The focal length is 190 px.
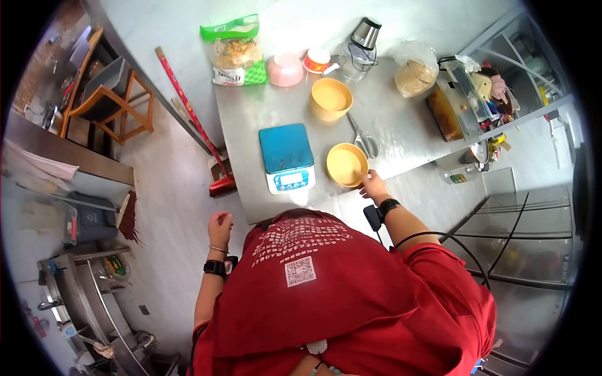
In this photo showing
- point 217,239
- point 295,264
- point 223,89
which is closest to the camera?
point 295,264

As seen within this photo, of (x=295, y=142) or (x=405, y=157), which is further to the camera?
(x=405, y=157)

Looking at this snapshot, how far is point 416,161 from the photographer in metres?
0.696

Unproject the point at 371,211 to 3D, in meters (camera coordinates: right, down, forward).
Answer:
(0.210, 0.053, 0.491)

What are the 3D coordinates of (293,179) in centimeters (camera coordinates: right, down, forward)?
(-0.1, -3.7, 59.0)

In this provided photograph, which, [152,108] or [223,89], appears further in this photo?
[152,108]

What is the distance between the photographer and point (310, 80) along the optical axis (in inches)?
26.78

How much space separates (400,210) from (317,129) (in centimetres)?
39.4

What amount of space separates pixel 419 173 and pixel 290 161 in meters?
1.562

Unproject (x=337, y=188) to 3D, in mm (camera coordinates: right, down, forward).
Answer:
(143, -9, 628)

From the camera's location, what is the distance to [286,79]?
2.090 ft

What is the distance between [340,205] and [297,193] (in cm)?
93.2

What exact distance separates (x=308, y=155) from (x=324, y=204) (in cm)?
96.8

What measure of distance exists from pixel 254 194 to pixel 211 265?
0.251m

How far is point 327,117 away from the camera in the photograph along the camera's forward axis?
0.629 metres

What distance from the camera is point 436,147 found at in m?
0.717

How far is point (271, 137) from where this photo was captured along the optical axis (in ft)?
1.861

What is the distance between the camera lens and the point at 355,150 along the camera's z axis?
61.4 centimetres

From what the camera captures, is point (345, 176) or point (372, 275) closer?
point (372, 275)

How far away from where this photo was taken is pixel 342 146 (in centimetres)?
60.5

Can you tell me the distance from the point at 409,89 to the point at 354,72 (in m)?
0.265

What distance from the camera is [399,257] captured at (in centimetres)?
22.1

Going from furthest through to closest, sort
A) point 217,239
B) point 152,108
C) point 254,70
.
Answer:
1. point 152,108
2. point 254,70
3. point 217,239
